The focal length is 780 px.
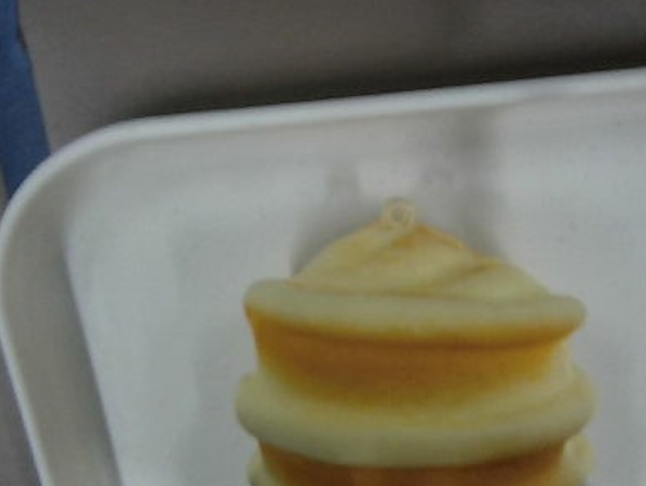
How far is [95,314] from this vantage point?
0.522 ft

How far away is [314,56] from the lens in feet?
0.47

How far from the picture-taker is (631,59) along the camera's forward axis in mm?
143

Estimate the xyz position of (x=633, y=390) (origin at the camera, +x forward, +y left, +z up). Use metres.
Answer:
(0.163, -0.065, -0.031)

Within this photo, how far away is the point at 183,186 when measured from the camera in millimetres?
150

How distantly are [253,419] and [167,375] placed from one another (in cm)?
3.9

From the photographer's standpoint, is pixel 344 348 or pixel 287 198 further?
pixel 287 198

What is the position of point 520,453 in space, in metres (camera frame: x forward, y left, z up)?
(0.126, -0.032, -0.034)

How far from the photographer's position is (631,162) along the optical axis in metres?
0.15

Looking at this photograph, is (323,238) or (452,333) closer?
(452,333)

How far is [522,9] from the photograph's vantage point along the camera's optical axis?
5.52 inches

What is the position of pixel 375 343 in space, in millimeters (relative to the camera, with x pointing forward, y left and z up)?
(120, -8, -15)

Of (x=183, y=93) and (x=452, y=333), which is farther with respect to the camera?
(x=183, y=93)

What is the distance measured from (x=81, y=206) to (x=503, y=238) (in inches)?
3.18

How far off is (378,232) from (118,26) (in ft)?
0.20

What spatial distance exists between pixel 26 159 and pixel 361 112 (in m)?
0.07

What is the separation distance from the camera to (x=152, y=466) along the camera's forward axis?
0.560 ft

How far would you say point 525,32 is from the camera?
0.14 m

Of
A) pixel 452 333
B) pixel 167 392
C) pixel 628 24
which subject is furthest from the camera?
pixel 167 392

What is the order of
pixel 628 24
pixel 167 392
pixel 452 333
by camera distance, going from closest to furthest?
pixel 452 333
pixel 628 24
pixel 167 392

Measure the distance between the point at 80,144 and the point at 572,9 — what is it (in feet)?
0.30

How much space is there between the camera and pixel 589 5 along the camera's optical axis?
0.14m
